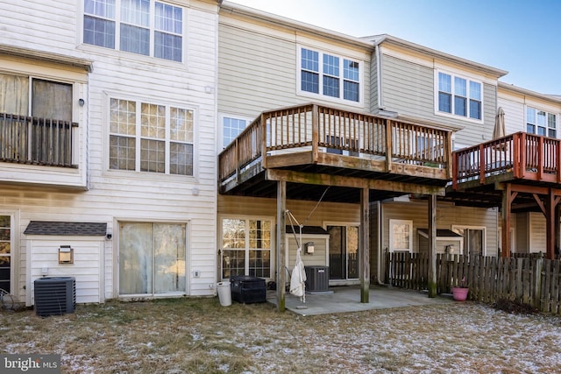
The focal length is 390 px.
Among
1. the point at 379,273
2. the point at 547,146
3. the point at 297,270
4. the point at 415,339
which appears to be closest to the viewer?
the point at 415,339

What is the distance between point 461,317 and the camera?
7719 mm

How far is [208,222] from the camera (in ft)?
32.3

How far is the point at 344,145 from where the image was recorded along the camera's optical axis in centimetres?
786

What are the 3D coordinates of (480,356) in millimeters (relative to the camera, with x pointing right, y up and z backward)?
(2730, -2318, -5270)

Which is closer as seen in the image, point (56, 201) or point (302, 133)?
point (56, 201)

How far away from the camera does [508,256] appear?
398 inches

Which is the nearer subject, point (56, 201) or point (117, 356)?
point (117, 356)

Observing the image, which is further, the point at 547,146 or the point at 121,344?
the point at 547,146

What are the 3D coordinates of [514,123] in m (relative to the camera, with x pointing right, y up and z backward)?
(9.81, 2.64, -16.17)

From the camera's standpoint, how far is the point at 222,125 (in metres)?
10.8

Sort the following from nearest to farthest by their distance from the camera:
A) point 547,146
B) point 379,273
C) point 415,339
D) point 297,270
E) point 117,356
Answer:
1. point 117,356
2. point 415,339
3. point 297,270
4. point 547,146
5. point 379,273

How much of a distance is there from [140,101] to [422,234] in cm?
1020

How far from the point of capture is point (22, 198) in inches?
326

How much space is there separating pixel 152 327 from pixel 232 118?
6231 mm

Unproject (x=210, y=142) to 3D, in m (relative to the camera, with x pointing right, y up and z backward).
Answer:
(-1.83, 1.17, -10.15)

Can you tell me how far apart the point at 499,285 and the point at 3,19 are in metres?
12.5

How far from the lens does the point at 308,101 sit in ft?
39.4

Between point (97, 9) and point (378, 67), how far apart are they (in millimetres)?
8369

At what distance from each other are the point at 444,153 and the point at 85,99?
8273 mm

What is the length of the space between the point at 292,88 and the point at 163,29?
158 inches

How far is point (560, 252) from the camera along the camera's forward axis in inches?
576

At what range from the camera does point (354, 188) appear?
10.2m
